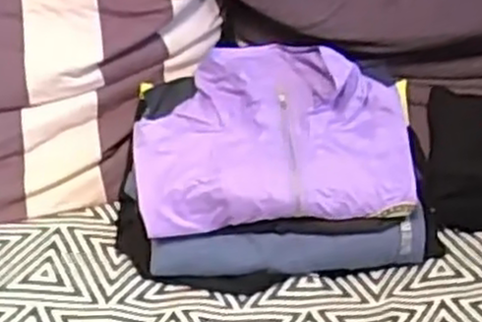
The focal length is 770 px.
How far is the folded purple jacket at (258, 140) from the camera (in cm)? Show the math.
Edge pixels: (132, 148), (407, 122)
True size ≈ 30.1 cm
Size in pixels = √((407 - 132)² + (148 - 122)²) = 276 px
Depth = focal length × true size / size in pixels = 770 × 30.1 / 276 = 84.0 cm
